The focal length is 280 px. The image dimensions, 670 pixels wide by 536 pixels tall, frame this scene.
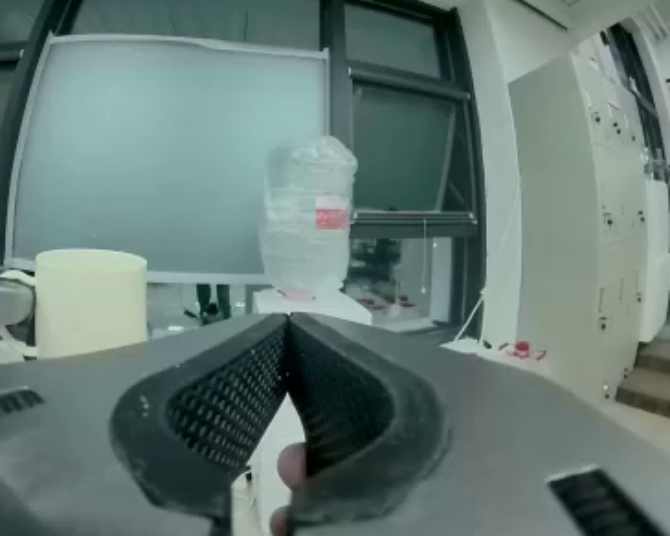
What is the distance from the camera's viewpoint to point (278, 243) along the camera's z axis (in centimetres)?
63.3

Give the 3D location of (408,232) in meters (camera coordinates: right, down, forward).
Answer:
(0.353, -0.162, 1.330)

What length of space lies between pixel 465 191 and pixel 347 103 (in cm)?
82.9

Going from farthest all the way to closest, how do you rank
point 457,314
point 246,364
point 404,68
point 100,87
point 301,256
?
1. point 457,314
2. point 404,68
3. point 100,87
4. point 301,256
5. point 246,364

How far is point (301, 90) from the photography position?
3.472 feet

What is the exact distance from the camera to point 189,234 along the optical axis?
102.8cm

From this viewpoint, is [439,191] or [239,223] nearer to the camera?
[239,223]

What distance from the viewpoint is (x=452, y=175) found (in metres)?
1.503

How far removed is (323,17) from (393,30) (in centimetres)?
44.0

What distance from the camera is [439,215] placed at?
137.9 centimetres

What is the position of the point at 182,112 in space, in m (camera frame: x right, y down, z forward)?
(-0.622, -0.610, 0.898)

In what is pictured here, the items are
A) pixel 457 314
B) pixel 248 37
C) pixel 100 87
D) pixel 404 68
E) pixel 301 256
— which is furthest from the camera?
pixel 457 314

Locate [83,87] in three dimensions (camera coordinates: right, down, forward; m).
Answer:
(-1.071, -0.703, 0.713)

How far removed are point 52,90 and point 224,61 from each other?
0.825 m

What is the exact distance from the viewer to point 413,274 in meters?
1.614

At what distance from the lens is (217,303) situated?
1.168m

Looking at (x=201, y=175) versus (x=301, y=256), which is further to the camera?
(x=201, y=175)

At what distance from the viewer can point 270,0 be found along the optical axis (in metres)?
0.928

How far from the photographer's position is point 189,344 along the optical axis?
8.4 cm

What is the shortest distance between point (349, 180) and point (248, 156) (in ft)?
1.860

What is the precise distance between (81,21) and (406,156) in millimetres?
1831

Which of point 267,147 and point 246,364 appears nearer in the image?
point 246,364

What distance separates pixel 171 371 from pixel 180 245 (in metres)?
1.121
